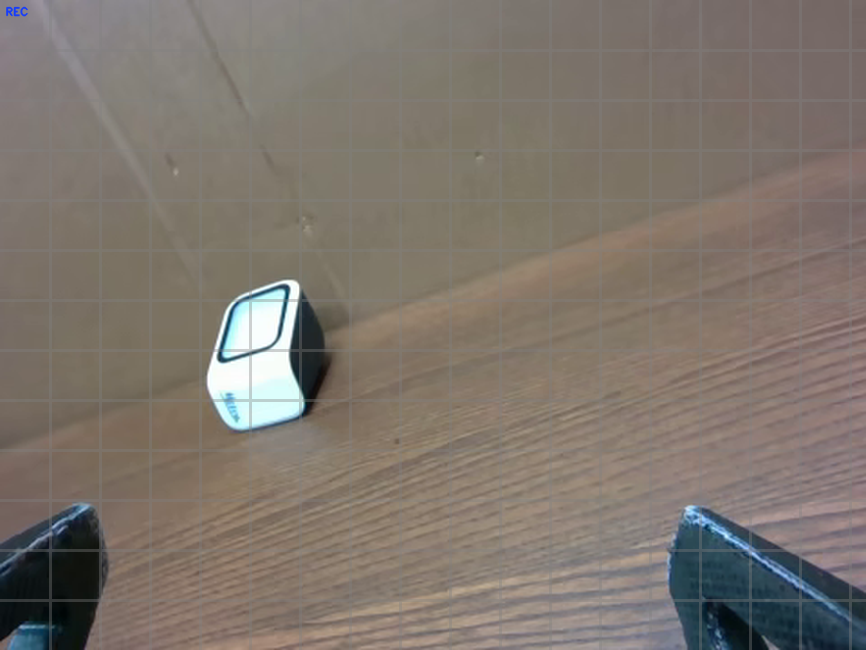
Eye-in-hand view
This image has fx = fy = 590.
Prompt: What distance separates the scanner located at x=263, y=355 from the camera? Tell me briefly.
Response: 51.9 centimeters or so.

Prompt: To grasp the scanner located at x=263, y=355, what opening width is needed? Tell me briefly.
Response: Roughly 11.5 centimeters.

